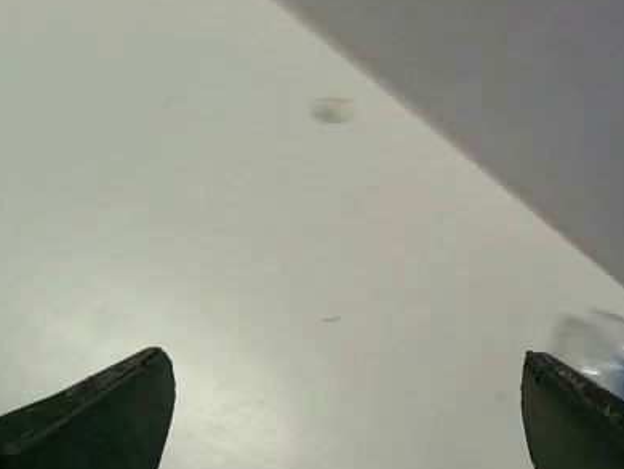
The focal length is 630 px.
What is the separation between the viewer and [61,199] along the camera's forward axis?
1.299 ft

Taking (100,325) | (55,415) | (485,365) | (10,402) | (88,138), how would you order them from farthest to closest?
(485,365), (88,138), (100,325), (10,402), (55,415)

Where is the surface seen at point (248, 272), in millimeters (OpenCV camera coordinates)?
(-42, 27, 429)

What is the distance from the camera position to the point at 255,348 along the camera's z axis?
1.363ft

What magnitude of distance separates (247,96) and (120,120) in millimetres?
91

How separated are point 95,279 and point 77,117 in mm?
104

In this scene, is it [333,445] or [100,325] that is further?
[333,445]

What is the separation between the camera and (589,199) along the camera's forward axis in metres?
0.509

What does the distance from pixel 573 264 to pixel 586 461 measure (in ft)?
1.611

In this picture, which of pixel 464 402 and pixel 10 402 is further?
pixel 464 402

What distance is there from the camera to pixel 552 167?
0.501 meters

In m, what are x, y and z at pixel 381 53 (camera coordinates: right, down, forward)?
(0.055, -0.139, 0.497)

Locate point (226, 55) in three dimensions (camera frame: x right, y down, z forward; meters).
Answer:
(-0.060, -0.127, 0.468)

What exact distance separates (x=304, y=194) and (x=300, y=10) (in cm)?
14.7

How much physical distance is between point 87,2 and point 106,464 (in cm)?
39.4

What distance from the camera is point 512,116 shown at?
48.0 centimetres

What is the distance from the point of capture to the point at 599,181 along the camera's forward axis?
488mm

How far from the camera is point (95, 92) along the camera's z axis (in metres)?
0.423

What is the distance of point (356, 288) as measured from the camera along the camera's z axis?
0.457 m

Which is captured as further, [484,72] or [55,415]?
[484,72]

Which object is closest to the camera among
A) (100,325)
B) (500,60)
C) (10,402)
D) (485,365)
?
(10,402)

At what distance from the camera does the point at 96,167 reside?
410 mm

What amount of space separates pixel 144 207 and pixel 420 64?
0.231 meters
